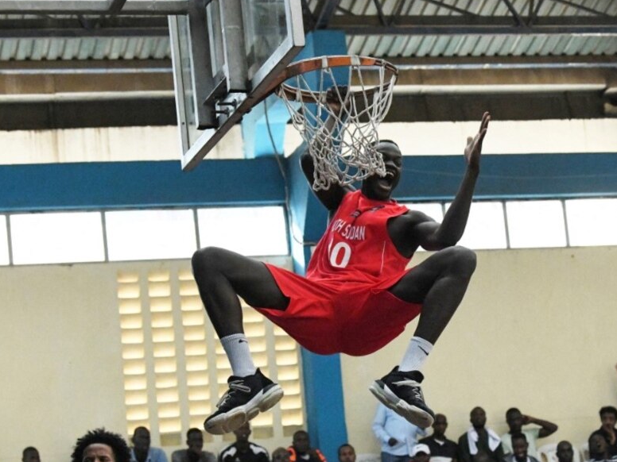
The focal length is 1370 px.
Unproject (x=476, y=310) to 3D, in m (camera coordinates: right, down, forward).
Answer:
(1.93, 0.92, 15.68)

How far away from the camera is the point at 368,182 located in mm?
7104

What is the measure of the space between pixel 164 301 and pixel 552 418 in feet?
15.1

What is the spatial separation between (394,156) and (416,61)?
994cm

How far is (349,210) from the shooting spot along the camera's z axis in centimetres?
704

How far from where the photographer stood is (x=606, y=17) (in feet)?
51.8

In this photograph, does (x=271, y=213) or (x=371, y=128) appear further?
(x=271, y=213)

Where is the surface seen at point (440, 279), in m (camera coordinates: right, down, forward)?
(0.63, 0.23, 6.52)

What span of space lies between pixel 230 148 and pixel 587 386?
5033 mm

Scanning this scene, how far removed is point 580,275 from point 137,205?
17.2ft

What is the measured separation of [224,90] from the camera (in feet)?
22.4

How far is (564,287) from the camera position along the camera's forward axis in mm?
15985

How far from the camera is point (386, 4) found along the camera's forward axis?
51.4 feet

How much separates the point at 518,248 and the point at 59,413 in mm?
5567

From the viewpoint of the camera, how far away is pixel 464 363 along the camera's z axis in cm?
1549

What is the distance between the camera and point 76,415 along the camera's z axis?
1441cm

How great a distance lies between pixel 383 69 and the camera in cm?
725

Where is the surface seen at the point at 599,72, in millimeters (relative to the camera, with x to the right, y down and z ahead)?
(3852, -2103, 18106)

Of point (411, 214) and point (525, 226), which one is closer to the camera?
point (411, 214)

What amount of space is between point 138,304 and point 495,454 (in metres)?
4.13

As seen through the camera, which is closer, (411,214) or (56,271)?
(411,214)
